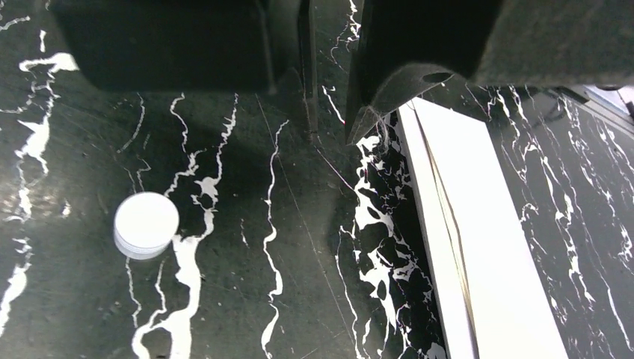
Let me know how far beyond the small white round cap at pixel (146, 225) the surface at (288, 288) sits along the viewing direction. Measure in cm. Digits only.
3.7

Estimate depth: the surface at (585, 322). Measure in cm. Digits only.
25.0

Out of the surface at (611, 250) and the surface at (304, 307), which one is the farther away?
surface at (611, 250)

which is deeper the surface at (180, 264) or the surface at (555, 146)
surface at (555, 146)

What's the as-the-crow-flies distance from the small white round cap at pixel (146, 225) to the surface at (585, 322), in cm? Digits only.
31.7

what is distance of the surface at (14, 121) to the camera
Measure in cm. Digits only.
12.1

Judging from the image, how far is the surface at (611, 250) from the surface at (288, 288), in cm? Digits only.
36.2

